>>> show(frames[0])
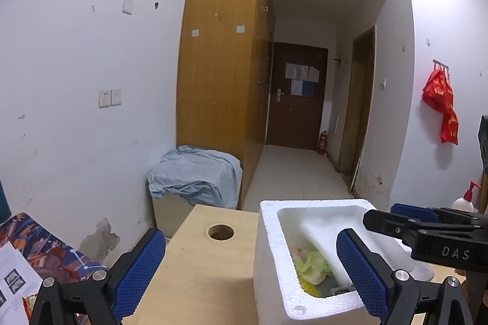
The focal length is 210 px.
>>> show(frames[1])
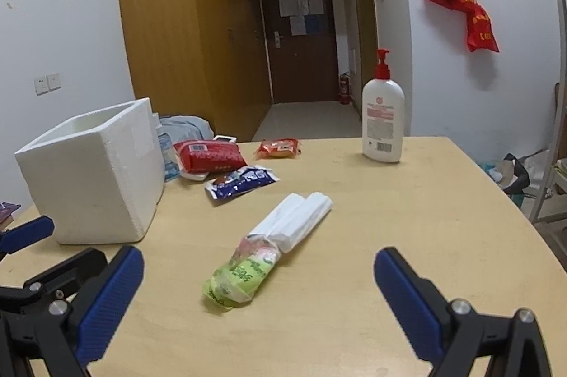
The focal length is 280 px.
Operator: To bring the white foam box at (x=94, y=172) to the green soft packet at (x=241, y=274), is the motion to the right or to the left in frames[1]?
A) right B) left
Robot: A
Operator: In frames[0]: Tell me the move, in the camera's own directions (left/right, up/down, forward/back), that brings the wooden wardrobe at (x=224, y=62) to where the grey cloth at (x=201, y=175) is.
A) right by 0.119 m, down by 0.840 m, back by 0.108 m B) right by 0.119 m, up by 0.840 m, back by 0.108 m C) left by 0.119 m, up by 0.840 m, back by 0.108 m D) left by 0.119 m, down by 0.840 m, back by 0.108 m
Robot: D
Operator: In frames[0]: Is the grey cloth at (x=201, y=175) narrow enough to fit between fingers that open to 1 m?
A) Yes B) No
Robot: A
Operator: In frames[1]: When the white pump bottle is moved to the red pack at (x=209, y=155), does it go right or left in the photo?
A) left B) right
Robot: A
